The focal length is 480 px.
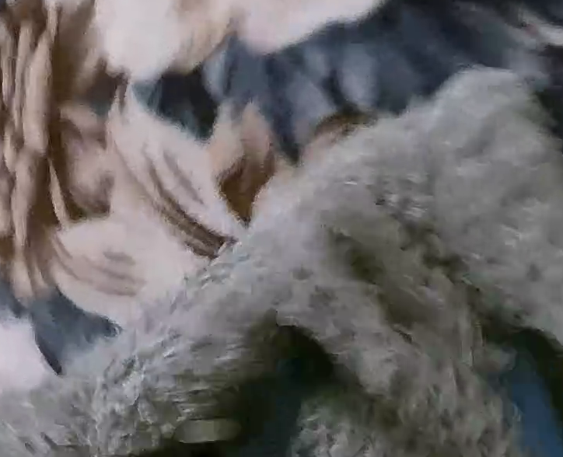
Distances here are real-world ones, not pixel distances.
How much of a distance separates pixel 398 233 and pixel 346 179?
0.060 feet

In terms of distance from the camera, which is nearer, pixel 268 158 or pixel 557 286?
pixel 557 286

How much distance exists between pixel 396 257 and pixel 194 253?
65mm

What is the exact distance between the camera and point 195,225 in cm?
14.5

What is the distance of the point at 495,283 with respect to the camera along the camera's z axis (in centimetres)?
10.1

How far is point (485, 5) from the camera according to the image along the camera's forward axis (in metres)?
0.116

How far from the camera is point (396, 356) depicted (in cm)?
10.4

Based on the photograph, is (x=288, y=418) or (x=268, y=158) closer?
(x=288, y=418)

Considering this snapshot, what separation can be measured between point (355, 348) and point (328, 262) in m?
0.021

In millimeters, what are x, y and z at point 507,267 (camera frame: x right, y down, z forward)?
(52, 10, 100)

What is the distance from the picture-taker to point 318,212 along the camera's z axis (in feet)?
0.373

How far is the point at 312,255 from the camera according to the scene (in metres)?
0.112

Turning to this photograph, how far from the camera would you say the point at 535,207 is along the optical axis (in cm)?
9.8

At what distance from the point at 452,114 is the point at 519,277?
0.141 ft

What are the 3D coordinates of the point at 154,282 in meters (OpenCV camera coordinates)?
(-0.042, 0.017, 0.151)

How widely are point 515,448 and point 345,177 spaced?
8.0 cm

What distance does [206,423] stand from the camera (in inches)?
3.22

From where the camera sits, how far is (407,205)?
0.108 meters

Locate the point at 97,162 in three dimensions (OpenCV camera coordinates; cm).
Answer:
(-6.6, -2.2, 15.6)

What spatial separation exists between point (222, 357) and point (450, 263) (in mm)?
61
